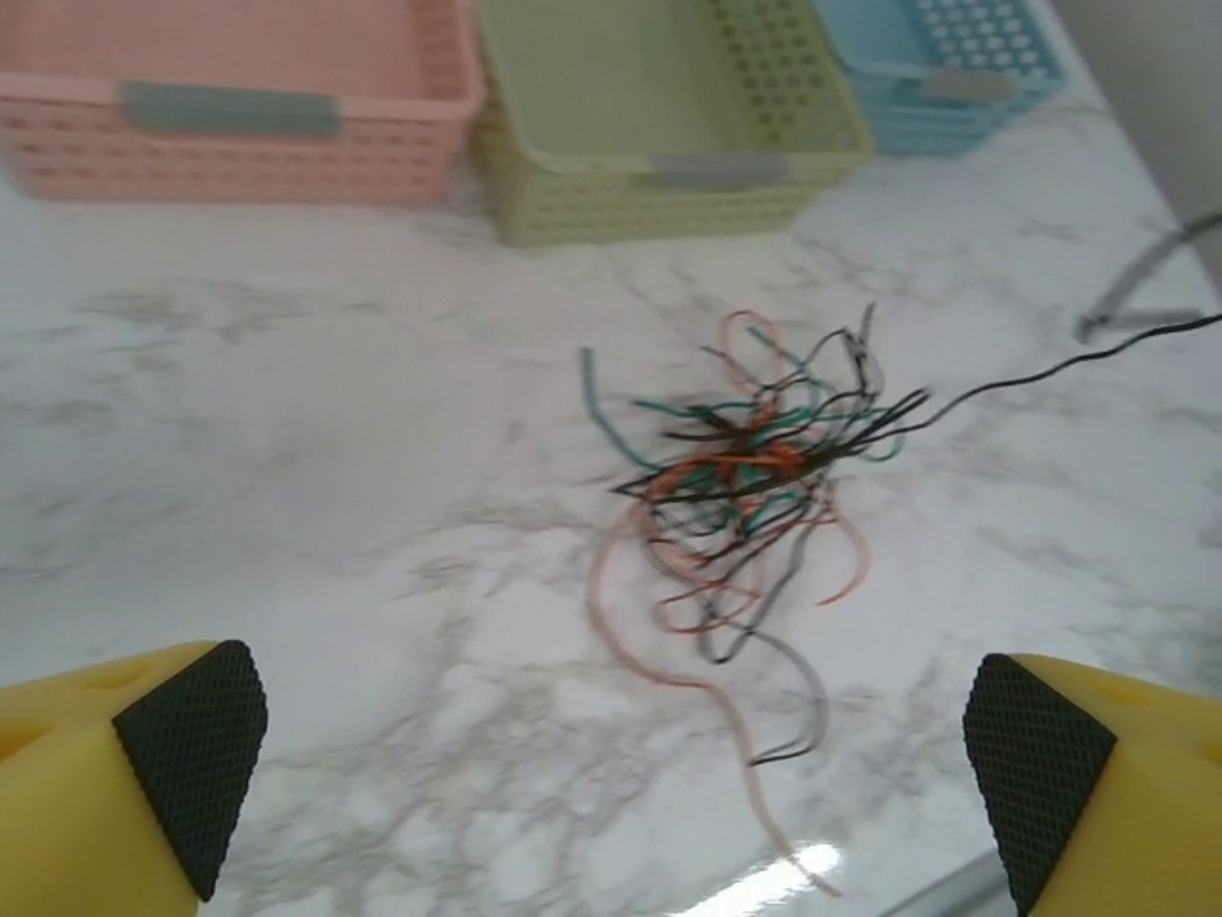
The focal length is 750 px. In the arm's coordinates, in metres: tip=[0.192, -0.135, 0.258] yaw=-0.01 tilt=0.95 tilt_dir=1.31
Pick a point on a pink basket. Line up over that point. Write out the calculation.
Pink basket: at (384, 161)
Spot straight below the gripper: (420, 739)
Error right in the picture ≈ -0.051 m
Error up in the picture ≈ 0.259 m
Picture right, in the arm's axes = (cos(yaw), sin(yaw)) = (cos(-0.01), sin(-0.01)) = (1.000, -0.010)
Picture up, in the arm's axes = (-sin(yaw), cos(yaw)) = (0.010, 1.000)
Move = error right × picture right + error up × picture up = -0.051 × (1.000, -0.010) + 0.259 × (0.010, 1.000) = (-0.048, 0.260) m
Target = tip + move = (0.192, -0.135) + (-0.048, 0.260) = (0.144, 0.125) m
Length of the move = √((-0.048)² + 0.260²) = 0.264 m
Lined up already (within 0.02 m)? 0.264 ≥ 0.02, so no
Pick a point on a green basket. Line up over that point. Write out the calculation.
Green basket: at (594, 201)
Spot straight below the gripper: (420, 739)
Error right in the picture ≈ 0.055 m
Error up in the picture ≈ 0.262 m
Picture right, in the arm's axes = (cos(yaw), sin(yaw)) = (cos(-0.01), sin(-0.01)) = (1.000, -0.010)
Picture up, in the arm's axes = (-sin(yaw), cos(yaw)) = (0.010, 1.000)
Move = error right × picture right + error up × picture up = 0.055 × (1.000, -0.010) + 0.262 × (0.010, 1.000) = (0.058, 0.261) m
Target = tip + move = (0.192, -0.135) + (0.058, 0.261) = (0.250, 0.126) m
Length of the move = √(0.058² + 0.261²) = 0.267 m
Lined up already (within 0.02 m)? 0.267 ≥ 0.02, so no
